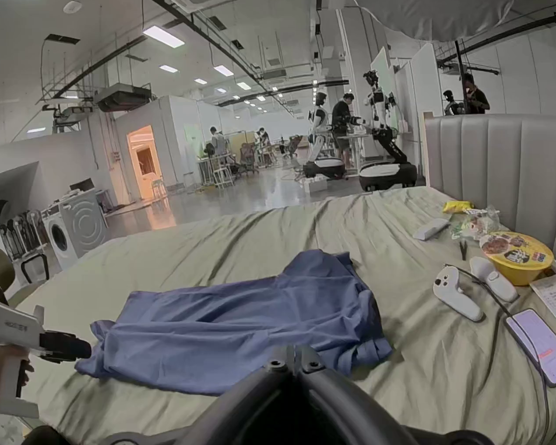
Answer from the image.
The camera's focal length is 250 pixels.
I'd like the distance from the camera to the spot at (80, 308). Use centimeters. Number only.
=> 60.9
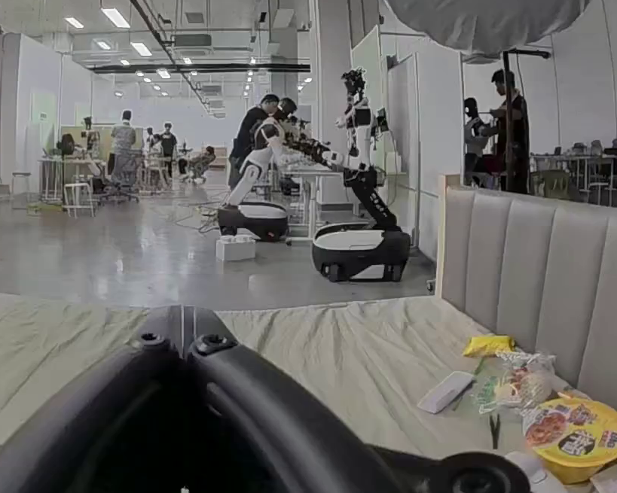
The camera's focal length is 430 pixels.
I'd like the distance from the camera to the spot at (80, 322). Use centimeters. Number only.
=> 102.9
